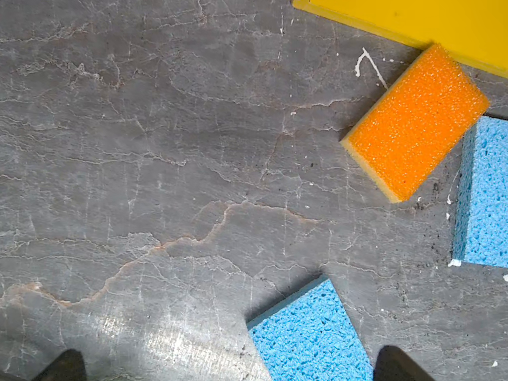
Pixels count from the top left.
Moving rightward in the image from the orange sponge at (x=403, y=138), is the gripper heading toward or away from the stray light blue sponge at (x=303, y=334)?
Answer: Away from.
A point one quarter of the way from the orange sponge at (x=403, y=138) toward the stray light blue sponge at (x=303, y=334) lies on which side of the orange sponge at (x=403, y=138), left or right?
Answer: Left.
